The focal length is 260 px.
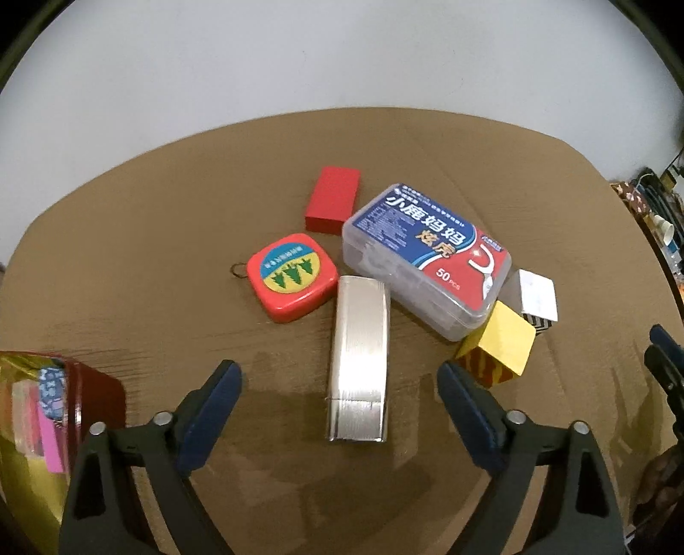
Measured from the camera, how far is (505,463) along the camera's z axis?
1.88 inches

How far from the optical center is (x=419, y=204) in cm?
14.2

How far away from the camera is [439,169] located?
0.726ft

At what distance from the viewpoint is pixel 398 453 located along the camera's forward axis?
4.32 inches

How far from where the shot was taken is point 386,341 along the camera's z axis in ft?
0.405

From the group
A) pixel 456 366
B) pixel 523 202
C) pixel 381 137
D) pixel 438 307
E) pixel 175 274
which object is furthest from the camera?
pixel 381 137

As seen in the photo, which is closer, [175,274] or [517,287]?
[517,287]

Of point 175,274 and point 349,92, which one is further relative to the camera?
point 349,92

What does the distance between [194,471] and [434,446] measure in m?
0.129

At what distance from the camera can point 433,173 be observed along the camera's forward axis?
0.714 feet

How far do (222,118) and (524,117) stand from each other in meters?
0.501

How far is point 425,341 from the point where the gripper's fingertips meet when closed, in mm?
50

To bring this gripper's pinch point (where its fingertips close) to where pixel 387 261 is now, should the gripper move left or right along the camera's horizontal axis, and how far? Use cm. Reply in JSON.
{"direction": "right", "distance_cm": 2.4}

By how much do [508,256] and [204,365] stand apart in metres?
0.183

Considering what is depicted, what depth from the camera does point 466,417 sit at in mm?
77

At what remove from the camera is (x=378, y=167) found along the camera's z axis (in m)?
0.219

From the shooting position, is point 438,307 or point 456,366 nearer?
point 456,366

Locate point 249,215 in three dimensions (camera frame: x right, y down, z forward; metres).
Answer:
(-0.070, -0.056, 0.189)

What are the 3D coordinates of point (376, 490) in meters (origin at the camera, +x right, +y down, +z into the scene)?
(0.018, 0.100, 0.100)

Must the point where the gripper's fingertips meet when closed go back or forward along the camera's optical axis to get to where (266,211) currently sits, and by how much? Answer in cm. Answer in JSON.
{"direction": "forward", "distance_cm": 6.0}

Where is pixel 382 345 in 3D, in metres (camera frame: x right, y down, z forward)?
(0.020, 0.028, 0.122)

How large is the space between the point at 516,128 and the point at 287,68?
0.369 metres

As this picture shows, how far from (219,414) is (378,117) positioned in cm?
33.3

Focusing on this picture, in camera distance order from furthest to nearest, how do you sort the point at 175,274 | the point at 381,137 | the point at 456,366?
the point at 381,137, the point at 175,274, the point at 456,366

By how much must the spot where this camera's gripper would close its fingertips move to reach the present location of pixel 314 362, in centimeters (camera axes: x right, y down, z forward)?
(-1.3, 0.5, 0.4)

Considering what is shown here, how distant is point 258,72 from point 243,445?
1.207 feet

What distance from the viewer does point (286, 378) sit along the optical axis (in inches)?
5.11
